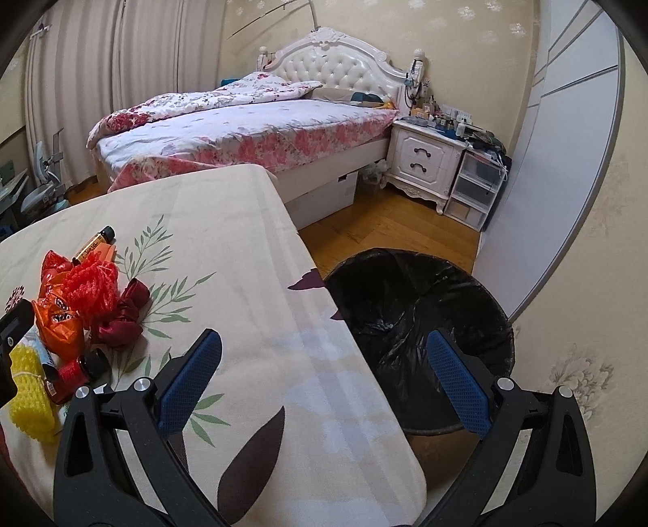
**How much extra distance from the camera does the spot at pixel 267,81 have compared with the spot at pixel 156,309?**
It's 1774 mm deeper.

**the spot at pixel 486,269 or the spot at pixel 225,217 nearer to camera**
The spot at pixel 225,217 is closer to the camera.

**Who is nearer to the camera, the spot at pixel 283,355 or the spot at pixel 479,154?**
The spot at pixel 283,355 is closer to the camera.

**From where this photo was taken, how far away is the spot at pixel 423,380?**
294 mm.

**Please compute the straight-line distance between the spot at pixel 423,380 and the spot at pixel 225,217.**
approx 335 mm

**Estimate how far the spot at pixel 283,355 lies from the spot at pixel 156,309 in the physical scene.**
Roughly 120 mm.

